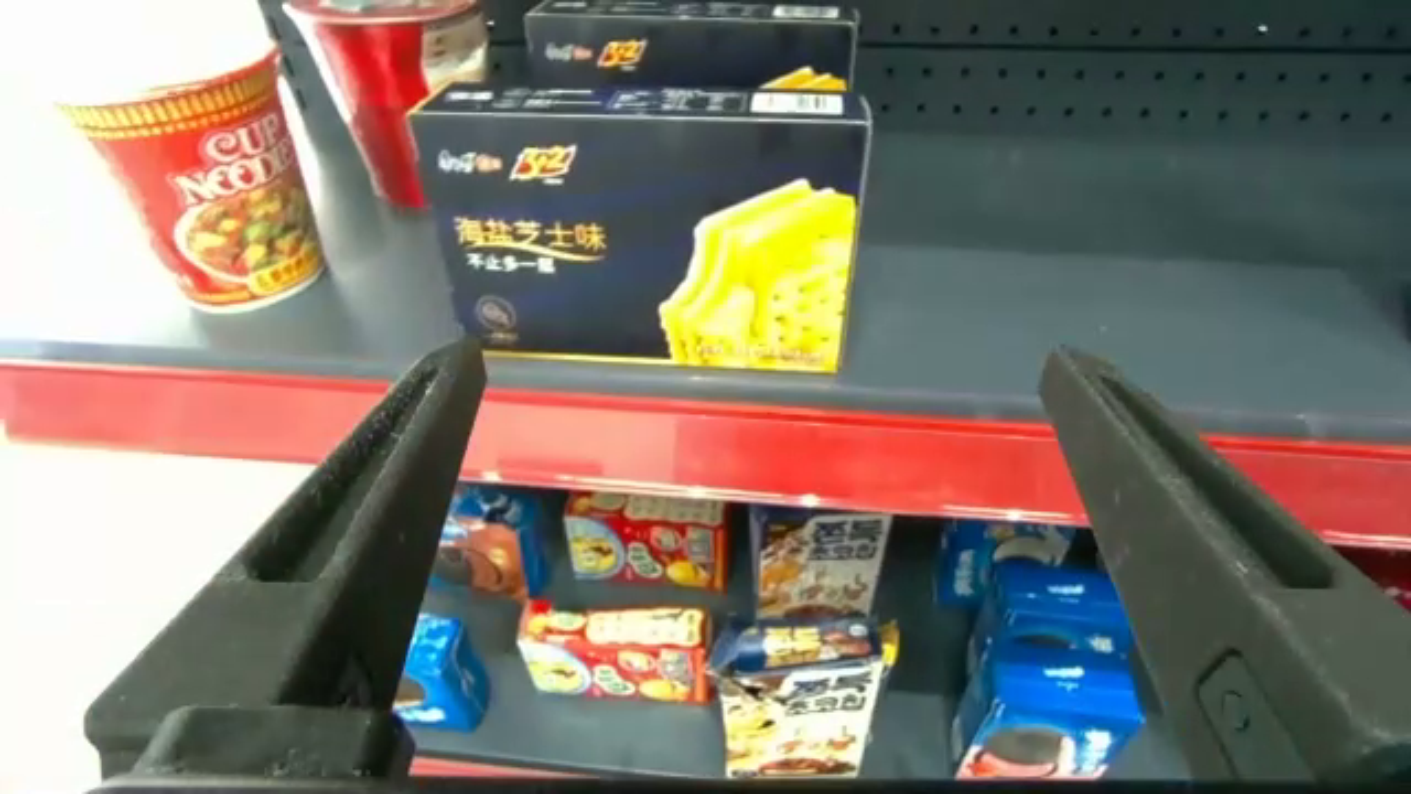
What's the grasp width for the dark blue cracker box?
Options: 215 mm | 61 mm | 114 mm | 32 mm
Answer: 114 mm
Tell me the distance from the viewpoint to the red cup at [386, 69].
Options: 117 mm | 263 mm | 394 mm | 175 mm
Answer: 394 mm
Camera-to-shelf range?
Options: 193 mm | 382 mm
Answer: 382 mm
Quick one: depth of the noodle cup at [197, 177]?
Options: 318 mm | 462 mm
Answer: 318 mm
